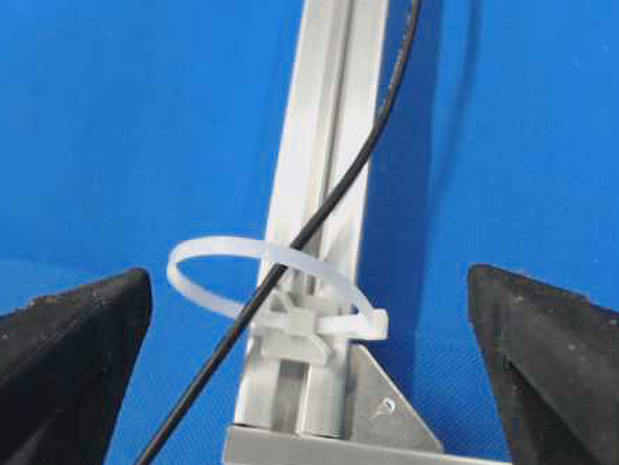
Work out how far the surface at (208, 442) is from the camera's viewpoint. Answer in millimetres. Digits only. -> 272
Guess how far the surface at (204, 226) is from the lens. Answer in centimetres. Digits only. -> 30.8
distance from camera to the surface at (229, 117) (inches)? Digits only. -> 13.0
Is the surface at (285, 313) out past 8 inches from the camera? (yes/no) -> yes
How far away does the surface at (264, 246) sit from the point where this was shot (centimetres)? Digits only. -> 21.5
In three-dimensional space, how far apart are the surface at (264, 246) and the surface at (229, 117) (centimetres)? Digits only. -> 12.6
